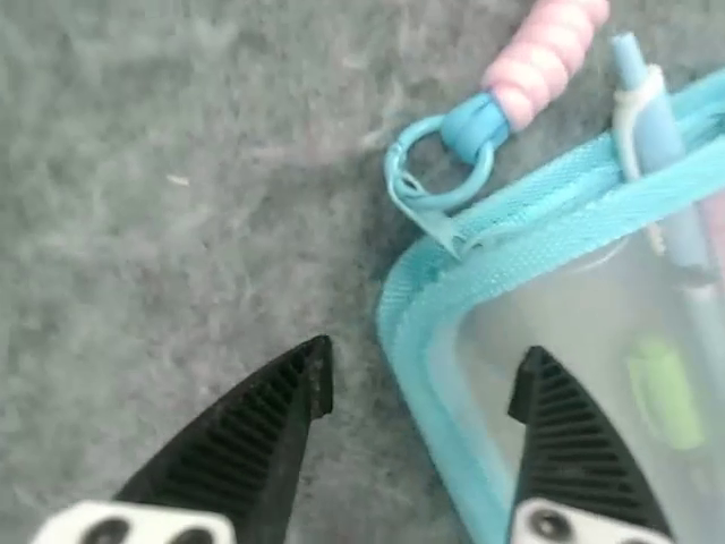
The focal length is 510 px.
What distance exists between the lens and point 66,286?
0.322ft

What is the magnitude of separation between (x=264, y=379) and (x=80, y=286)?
1.58 inches

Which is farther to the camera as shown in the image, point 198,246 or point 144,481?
point 198,246

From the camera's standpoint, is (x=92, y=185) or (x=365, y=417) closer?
(x=92, y=185)

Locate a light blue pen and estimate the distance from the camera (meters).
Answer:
(657, 159), 0.133 meters

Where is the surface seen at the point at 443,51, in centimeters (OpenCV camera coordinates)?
(1.5, -4.8, 11.2)

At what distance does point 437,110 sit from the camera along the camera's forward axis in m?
0.115

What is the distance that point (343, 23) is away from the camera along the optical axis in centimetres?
10.3

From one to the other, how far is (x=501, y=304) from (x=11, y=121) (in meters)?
0.112

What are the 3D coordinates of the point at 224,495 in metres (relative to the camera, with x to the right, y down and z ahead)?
(-0.024, 0.035, 0.081)

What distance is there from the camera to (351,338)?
12.1 centimetres

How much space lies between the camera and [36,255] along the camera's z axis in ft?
0.312

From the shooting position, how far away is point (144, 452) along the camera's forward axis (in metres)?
0.111

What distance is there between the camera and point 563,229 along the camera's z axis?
0.380 feet

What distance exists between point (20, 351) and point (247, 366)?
0.141ft

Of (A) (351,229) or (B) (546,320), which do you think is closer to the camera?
(A) (351,229)

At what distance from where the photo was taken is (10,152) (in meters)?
0.089
